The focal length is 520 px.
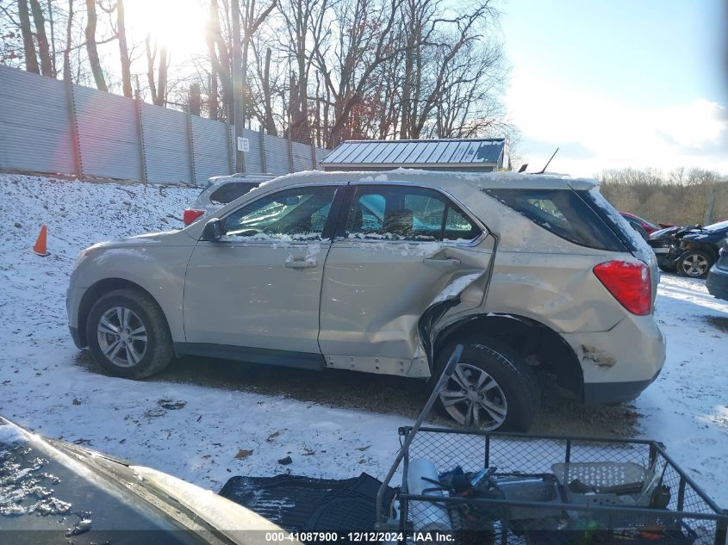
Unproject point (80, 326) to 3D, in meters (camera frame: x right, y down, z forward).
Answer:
(-2.42, 0.46, 4.40)

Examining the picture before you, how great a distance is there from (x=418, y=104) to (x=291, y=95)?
8.42m

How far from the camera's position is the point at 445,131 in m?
40.8

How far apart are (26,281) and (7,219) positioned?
2929 mm

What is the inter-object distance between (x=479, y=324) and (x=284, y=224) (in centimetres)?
161

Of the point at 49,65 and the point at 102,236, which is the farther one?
the point at 49,65

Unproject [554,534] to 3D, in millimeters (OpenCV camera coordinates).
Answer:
(734, 1010, 1991)

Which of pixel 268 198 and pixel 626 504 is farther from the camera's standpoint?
pixel 268 198

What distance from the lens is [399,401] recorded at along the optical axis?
4.00m

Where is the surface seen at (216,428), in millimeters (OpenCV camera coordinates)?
(-985, 1043, 3451)

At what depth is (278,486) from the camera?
9.02 feet

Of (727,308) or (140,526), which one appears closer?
(140,526)

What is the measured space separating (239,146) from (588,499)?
40.3 ft

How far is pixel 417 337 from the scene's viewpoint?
11.2 ft

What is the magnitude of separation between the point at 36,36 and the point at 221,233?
17.7 m

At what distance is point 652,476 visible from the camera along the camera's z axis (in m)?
2.28

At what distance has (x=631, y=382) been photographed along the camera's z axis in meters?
3.17

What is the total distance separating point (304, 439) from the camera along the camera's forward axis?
333 centimetres

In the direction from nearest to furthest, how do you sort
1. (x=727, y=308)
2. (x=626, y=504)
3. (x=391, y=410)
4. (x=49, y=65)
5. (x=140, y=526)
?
1. (x=140, y=526)
2. (x=626, y=504)
3. (x=391, y=410)
4. (x=727, y=308)
5. (x=49, y=65)

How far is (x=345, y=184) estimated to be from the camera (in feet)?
12.5

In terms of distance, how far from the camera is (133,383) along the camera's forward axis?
4152mm

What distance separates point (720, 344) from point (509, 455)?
4.29 m

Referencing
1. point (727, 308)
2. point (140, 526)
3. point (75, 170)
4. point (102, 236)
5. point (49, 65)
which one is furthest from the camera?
point (49, 65)
